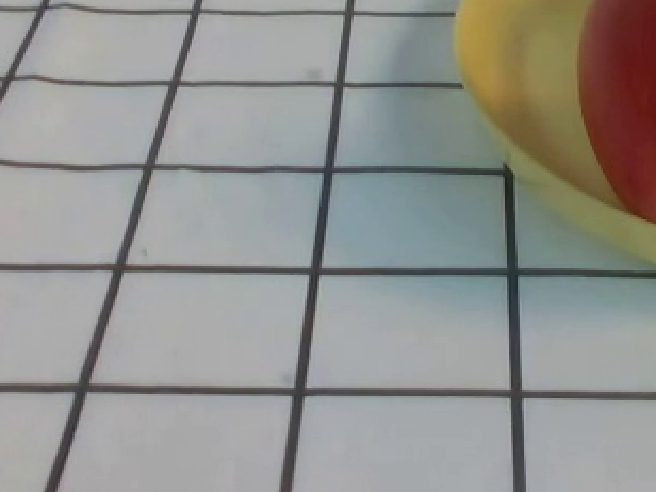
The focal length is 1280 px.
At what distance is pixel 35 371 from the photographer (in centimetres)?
29.4

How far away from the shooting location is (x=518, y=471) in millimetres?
263

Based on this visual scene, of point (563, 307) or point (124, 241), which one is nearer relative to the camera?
point (563, 307)

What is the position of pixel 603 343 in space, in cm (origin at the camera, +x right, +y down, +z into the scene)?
(6.2, 2.2, 28.7)

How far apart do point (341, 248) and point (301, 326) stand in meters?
0.029

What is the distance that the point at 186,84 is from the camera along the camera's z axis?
0.376 metres

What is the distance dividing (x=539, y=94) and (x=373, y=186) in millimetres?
58

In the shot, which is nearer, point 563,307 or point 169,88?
point 563,307

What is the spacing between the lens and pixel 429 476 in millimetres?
263

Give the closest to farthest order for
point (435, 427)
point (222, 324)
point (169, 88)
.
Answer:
point (435, 427) → point (222, 324) → point (169, 88)

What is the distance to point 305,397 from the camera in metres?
0.282

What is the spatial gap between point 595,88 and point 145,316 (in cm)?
11.7

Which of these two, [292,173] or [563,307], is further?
[292,173]

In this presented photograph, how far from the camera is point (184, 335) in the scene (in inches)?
11.79

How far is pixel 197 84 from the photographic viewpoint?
0.375 metres

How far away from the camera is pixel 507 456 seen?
0.871 feet

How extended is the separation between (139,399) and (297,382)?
0.113 feet

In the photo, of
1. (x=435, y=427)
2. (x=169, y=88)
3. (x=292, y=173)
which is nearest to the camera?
(x=435, y=427)

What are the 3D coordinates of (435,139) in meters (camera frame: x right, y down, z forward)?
(0.029, -0.029, 0.348)

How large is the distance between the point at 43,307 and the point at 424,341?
0.298 feet

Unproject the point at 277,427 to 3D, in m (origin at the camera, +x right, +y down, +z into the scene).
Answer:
(-0.011, 0.039, 0.276)

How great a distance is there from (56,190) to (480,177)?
11.1cm

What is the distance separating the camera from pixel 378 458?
0.878 feet
